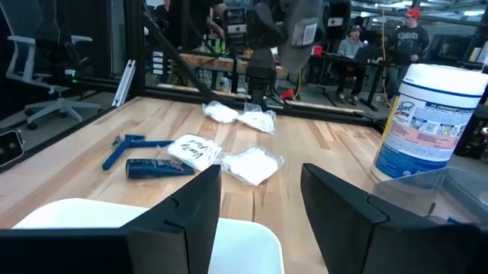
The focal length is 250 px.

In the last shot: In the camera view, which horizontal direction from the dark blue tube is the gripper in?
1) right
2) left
1

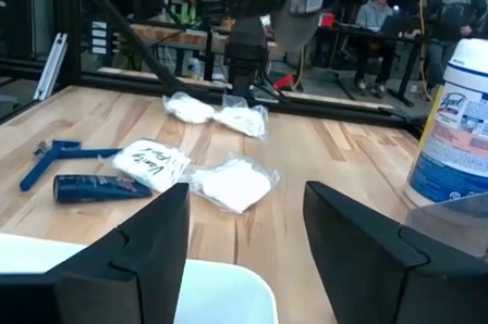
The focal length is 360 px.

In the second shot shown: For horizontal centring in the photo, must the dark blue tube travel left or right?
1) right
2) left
1

